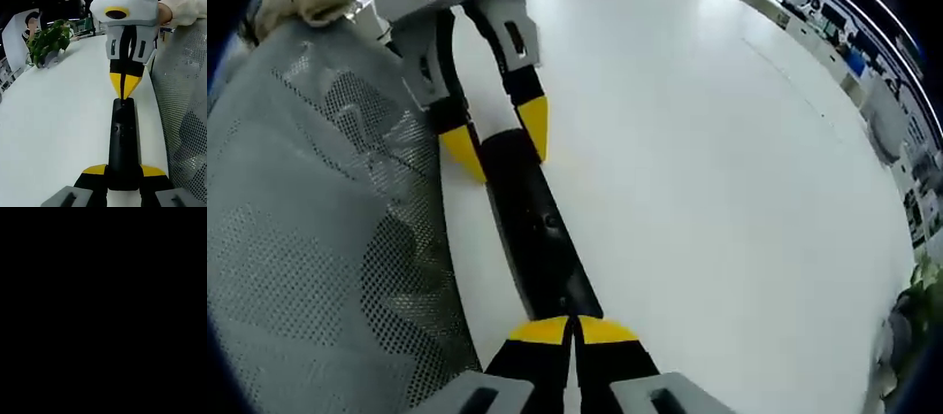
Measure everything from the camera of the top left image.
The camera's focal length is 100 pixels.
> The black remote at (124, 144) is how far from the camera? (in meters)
Roughly 0.119 m
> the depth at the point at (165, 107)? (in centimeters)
Roughly 15.8 cm
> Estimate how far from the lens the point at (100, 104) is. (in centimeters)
Roughly 20.1 cm
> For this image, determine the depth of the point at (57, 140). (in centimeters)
Roughly 16.2 cm
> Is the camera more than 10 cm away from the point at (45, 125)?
Yes
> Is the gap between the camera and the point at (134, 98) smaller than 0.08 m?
No
